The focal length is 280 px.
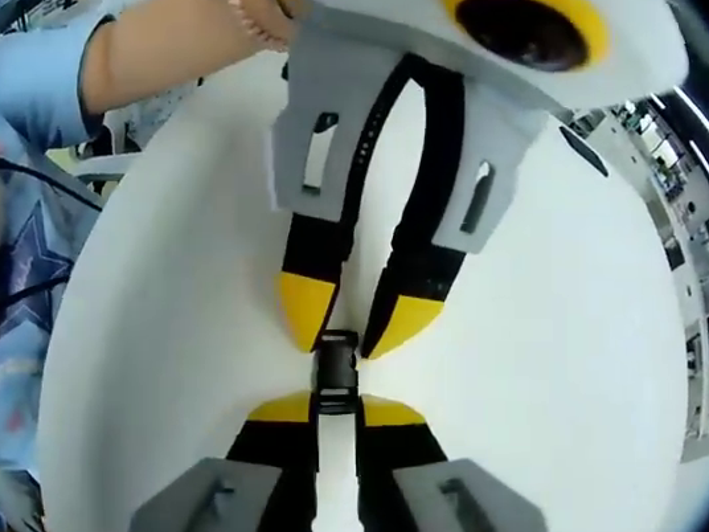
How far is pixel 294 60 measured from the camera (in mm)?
56

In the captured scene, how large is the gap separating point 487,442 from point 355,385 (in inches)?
3.58

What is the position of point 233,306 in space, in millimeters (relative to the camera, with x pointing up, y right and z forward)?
(-20, -61, 131)

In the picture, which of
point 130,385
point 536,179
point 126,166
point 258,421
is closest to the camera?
point 258,421

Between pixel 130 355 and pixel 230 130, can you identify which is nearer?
pixel 130 355

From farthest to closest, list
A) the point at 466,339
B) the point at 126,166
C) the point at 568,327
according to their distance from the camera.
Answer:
the point at 126,166 → the point at 568,327 → the point at 466,339

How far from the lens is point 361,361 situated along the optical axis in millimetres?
134

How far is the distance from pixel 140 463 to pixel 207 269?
0.116 meters

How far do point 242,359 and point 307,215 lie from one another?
0.082 meters

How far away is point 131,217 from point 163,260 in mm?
46

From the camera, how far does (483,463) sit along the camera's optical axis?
0.394ft

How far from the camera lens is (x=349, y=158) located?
2.91 inches

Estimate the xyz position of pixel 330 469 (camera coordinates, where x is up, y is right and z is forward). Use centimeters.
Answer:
(-9.7, -1.0, 10.7)

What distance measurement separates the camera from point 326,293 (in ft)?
0.309

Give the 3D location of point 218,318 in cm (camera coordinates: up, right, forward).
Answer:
(-2.6, -6.8, 12.7)

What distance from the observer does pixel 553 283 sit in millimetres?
194

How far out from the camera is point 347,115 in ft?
0.217

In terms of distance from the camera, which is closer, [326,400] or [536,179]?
[326,400]

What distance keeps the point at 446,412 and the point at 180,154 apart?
0.807 ft

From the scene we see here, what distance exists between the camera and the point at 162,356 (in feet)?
0.361

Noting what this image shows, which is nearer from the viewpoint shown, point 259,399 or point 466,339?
point 259,399

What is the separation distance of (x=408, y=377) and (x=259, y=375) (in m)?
0.075

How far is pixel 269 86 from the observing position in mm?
226
